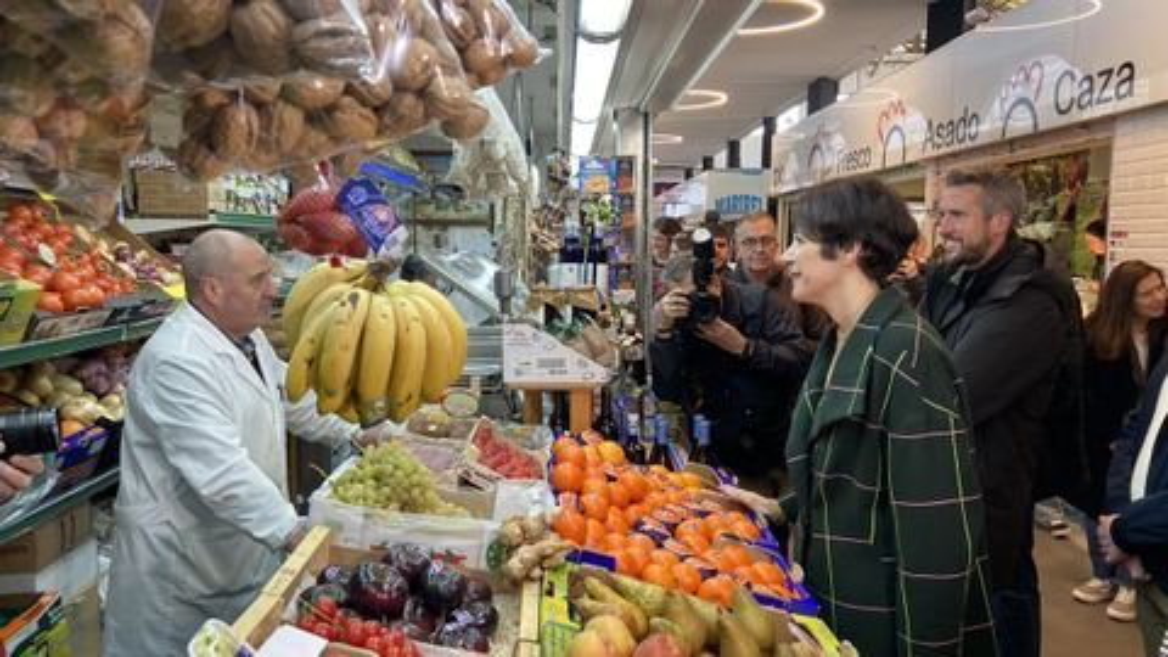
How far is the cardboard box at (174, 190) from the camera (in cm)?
411.7
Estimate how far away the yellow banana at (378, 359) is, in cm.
202.1
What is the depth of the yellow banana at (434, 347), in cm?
218.2
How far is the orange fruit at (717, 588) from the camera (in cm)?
198.7
